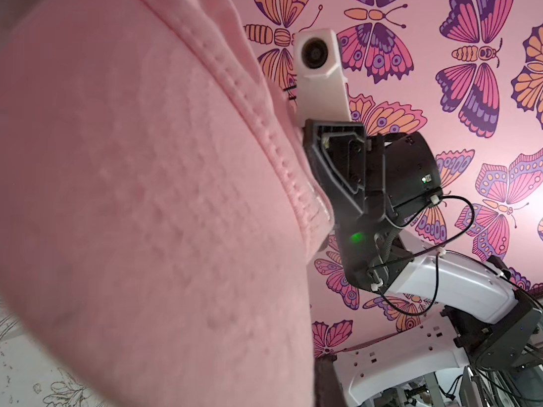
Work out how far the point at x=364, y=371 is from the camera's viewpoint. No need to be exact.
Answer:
51 cm.
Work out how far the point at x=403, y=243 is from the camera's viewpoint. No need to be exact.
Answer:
37 cm.
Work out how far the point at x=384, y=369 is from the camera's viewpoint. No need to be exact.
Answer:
49 cm.
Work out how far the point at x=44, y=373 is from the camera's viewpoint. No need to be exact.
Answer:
28 cm.
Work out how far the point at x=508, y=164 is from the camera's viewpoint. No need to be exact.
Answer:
68 cm.
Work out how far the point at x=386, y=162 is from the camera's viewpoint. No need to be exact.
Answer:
31 cm.
